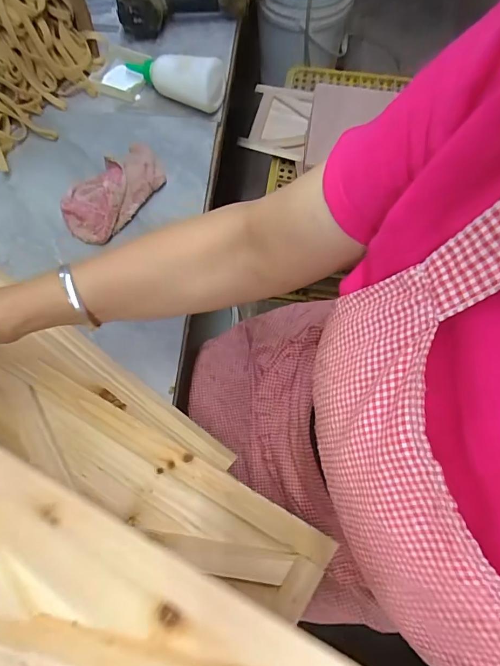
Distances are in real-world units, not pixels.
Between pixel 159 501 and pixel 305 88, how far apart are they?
1.152 meters

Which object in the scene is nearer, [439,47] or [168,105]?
[168,105]

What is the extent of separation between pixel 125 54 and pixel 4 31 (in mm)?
162

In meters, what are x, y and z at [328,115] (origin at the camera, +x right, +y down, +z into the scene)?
(0.133, -0.368, 0.688)

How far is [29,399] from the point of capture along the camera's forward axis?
0.426 m

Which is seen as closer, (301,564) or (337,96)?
(301,564)

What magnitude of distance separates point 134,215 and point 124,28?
32.0 cm

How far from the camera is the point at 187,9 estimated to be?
0.639 metres

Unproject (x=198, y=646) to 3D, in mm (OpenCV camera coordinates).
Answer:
(-28, 172, 219)

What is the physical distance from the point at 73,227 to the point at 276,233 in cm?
35.4

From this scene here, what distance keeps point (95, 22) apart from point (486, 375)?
79.0cm

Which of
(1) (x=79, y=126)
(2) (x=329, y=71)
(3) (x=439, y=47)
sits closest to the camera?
(1) (x=79, y=126)

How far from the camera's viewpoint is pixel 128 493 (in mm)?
400

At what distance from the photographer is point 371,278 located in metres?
0.264

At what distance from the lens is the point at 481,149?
0.173 metres

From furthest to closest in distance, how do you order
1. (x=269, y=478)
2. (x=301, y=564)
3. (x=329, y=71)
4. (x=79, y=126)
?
(x=329, y=71) > (x=79, y=126) > (x=269, y=478) > (x=301, y=564)

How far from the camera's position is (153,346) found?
495 millimetres

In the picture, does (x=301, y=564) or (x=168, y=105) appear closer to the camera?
(x=301, y=564)

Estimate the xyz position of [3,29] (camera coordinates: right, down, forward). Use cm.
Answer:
(-32.2, -39.6, 53.5)

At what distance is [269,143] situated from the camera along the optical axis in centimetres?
103.2

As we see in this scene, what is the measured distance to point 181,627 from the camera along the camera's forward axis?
223 millimetres

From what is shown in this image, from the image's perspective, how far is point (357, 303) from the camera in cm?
26.3

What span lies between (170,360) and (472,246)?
0.360 m
